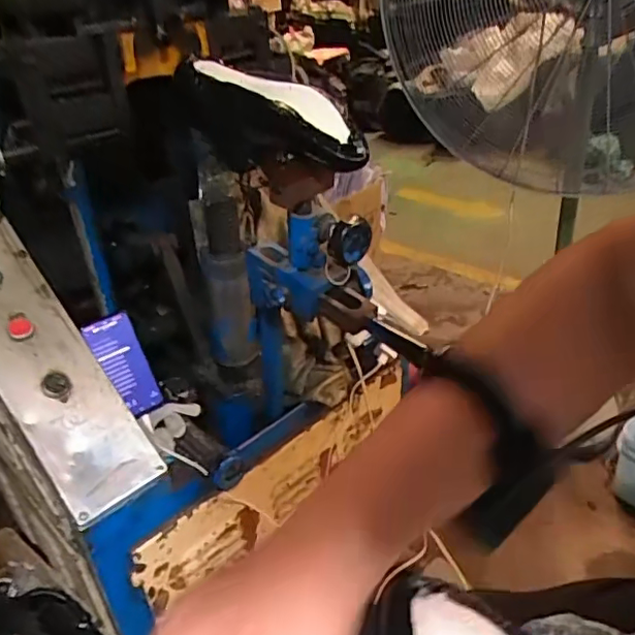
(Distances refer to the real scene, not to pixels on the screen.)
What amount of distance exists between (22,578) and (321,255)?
2.583 feet

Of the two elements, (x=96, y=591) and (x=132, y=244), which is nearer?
(x=96, y=591)

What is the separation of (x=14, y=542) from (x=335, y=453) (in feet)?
1.887

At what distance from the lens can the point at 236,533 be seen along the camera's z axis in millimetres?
920

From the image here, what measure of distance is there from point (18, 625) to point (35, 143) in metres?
0.671

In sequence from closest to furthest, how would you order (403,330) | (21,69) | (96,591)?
(21,69)
(96,591)
(403,330)

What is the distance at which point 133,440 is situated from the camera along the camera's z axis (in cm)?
77.8

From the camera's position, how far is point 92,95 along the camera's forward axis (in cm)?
67.3

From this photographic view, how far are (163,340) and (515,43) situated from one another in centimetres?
86.8

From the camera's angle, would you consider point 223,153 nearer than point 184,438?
Yes

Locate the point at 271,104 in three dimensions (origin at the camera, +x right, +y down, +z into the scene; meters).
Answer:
(-0.048, -0.218, 0.606)

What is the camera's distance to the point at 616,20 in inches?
46.19

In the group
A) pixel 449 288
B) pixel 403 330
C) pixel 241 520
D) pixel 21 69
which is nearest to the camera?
pixel 21 69

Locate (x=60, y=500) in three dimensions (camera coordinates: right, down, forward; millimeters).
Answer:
(-324, 230, 745)

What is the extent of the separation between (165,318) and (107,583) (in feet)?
1.767

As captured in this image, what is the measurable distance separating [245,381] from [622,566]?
1004mm

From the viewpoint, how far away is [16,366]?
77.2cm

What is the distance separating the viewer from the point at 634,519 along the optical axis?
1.507m

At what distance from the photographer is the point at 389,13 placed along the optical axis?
3.502 ft

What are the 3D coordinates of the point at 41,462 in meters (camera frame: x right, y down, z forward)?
(-0.346, 0.182, 0.743)

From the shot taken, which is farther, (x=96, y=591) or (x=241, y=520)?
(x=241, y=520)

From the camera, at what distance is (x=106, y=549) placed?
2.507 feet

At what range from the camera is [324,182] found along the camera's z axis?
2.081ft
